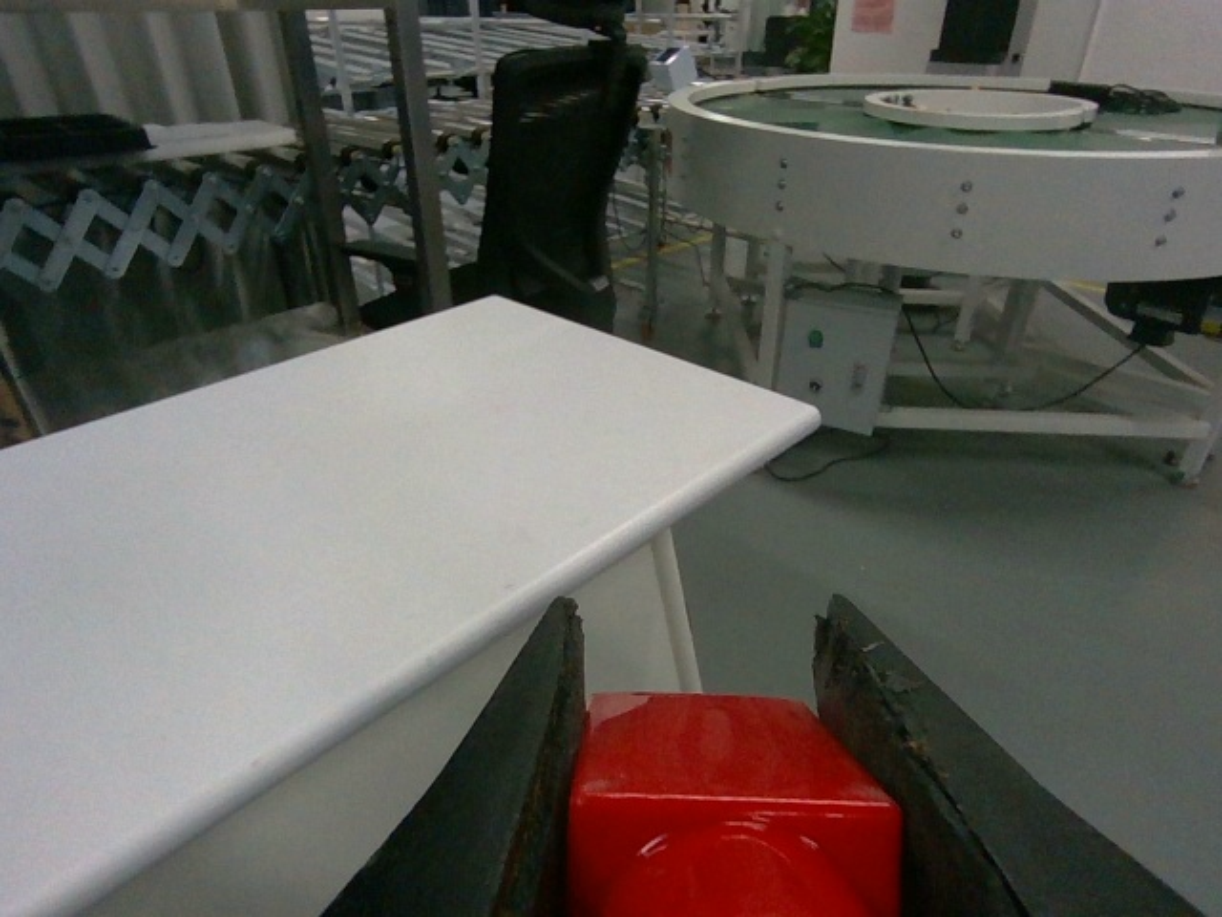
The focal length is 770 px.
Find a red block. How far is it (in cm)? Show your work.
Location: (737, 803)
Endpoints: (569, 805), (896, 805)
Size in pixels = 896 - 569 = 327 px
Physical size ≈ 3.3 cm
Distance = focal length * physical size / size in pixels = 770 * 3.3 / 327 = 7.8 cm
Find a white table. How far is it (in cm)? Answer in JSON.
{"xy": [289, 554], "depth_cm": 54.7}
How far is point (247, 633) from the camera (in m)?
0.479
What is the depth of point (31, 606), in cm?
50.3
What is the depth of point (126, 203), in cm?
153.1
